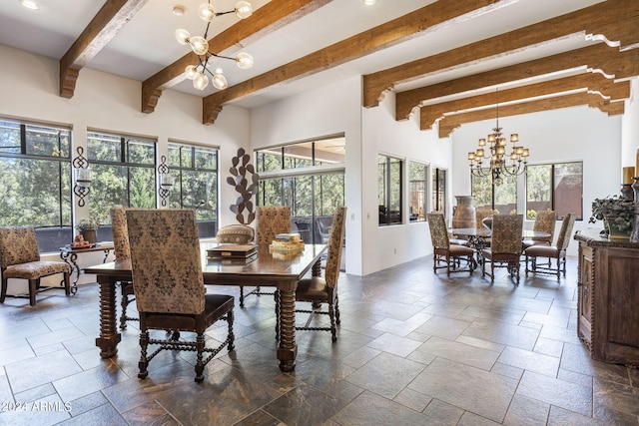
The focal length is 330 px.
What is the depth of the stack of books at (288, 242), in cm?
337.7
